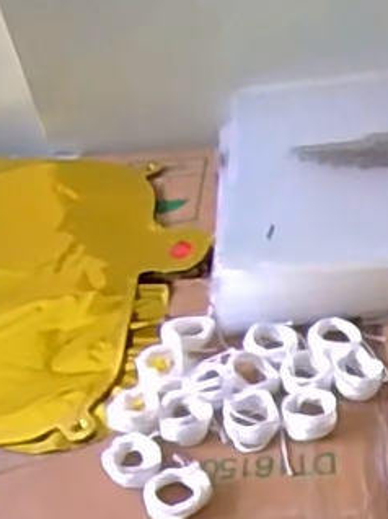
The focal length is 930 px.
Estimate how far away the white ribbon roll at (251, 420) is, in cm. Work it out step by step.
Opposite edges: (251, 388), (251, 452)
Physical size ≈ 3.1 cm
Apparent size = 452 - 388 = 64 px
Depth = focal length × physical size / apparent size = 930 × 3.1 / 64 = 45.0 cm
